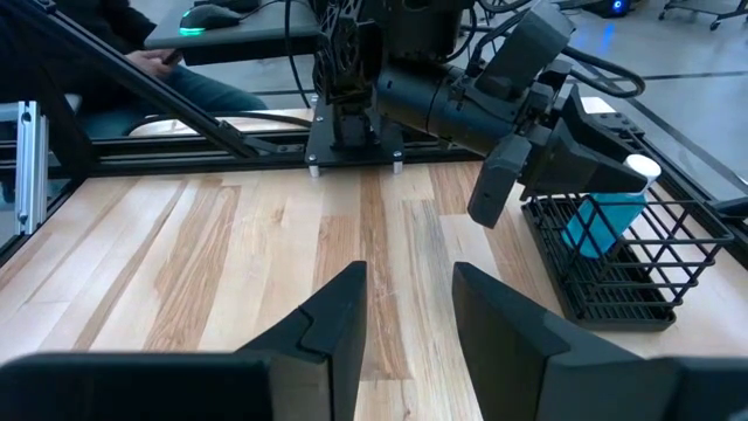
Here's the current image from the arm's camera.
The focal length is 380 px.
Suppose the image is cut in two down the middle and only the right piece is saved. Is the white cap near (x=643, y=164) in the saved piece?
yes

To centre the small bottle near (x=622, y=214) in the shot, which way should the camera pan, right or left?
right

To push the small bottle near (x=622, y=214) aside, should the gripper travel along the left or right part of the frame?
right

